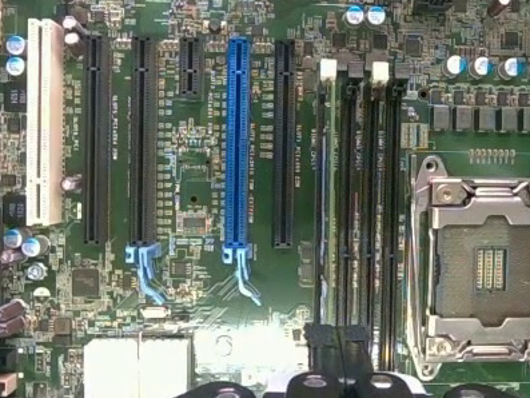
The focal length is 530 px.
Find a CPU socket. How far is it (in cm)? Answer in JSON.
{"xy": [493, 291], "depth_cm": 24.2}
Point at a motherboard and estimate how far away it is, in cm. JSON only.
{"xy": [258, 150], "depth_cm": 23.8}
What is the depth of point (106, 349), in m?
0.23
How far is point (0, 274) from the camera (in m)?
0.23
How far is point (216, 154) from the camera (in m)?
0.24
